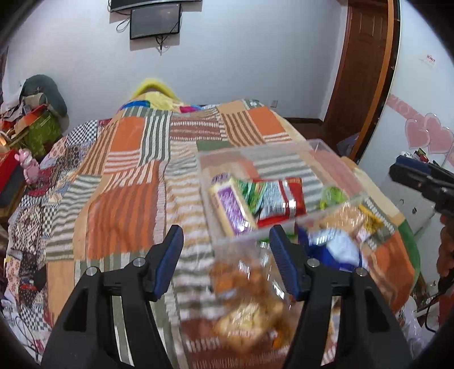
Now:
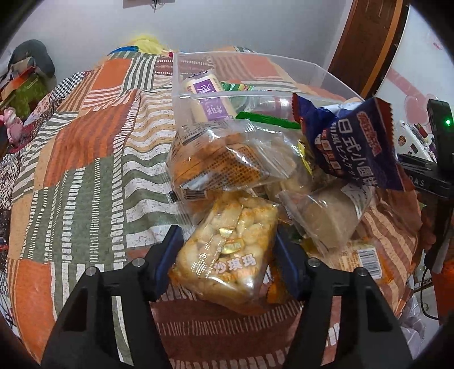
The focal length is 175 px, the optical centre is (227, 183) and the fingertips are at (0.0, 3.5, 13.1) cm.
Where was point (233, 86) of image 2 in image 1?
[250, 188]
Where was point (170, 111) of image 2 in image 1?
[197, 206]
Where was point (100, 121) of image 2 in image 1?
[132, 205]
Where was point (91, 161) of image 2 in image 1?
[135, 250]
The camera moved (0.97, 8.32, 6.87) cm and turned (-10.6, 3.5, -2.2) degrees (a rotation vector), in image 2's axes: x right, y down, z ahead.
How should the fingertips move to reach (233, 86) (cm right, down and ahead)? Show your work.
Same point in image 1: (250, 188)
Lens distortion: too large to triangulate
Depth by eye ≈ 20.7 cm
Right of the camera ≈ 0.8 cm
Down from the camera ≈ -12.9 cm
Offset = (right, down, depth) − fingertips = (0.8, -12.9, 20.7) − (0.0, 3.5, 13.1) = (0.8, -16.4, 7.6) cm
Between the fingers? no
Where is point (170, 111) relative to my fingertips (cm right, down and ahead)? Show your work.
Same point in image 1: (197, 206)
Lens distortion: too large to triangulate
Depth by eye ≈ 21.9 cm
Right of the camera ≈ -7.9 cm
Down from the camera ≈ -10.1 cm
Offset = (right, down, depth) − fingertips = (-7.9, -10.1, 21.9) − (0.0, 3.5, 13.1) = (-7.9, -13.6, 8.8) cm
Between the fingers? no
